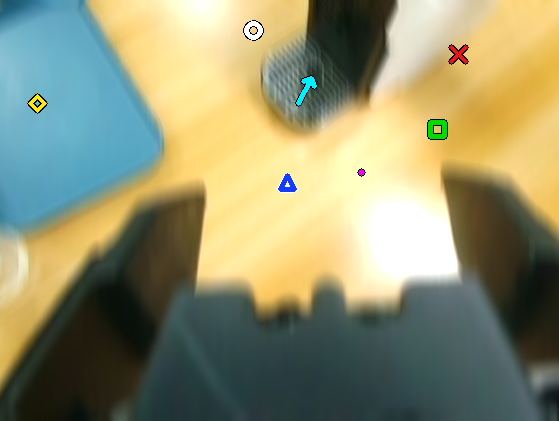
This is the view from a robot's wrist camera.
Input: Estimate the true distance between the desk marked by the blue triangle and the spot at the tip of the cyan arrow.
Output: 11.2 centimetres
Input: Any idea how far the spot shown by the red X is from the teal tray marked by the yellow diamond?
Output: 45.7 centimetres
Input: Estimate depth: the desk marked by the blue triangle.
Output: 34.9 centimetres
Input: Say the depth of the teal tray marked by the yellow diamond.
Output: 36.0 centimetres
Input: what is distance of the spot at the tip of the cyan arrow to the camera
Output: 35.0 centimetres
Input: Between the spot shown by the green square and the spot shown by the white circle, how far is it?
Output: 23.4 centimetres
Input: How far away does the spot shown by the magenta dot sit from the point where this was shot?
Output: 35.2 centimetres
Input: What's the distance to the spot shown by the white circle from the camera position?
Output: 38.4 centimetres
